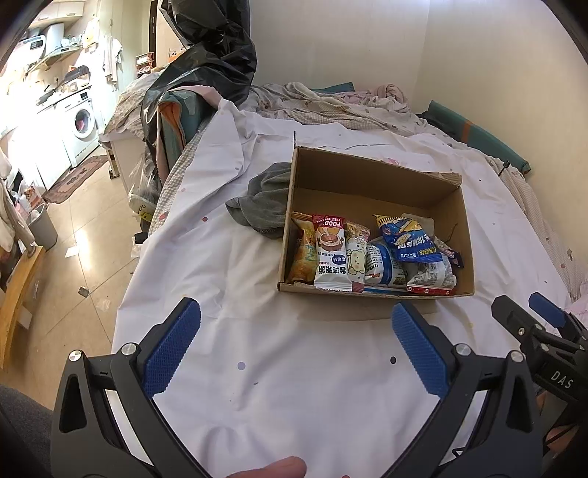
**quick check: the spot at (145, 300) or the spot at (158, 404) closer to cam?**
The spot at (158, 404).

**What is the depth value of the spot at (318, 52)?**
About 1240mm.

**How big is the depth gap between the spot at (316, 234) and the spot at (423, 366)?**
About 214mm.

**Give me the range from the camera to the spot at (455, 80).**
About 1035mm.

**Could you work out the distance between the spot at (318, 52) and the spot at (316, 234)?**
About 1650mm.

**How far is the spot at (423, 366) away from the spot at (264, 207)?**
About 359mm.

